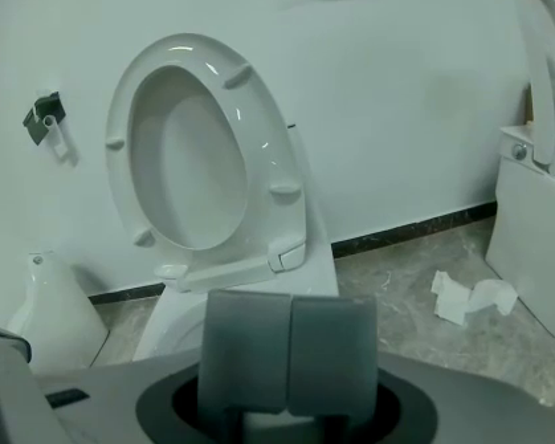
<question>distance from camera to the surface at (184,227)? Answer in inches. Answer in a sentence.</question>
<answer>From the lens, the surface at (184,227) is about 14.3 inches away.</answer>
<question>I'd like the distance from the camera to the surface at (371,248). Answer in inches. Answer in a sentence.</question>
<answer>The distance from the camera to the surface at (371,248) is 32.2 inches.</answer>
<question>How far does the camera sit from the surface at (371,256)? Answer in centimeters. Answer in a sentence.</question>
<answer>The surface at (371,256) has a depth from the camera of 79.6 centimeters.</answer>
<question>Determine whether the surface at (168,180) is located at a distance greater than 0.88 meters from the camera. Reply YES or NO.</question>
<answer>NO</answer>
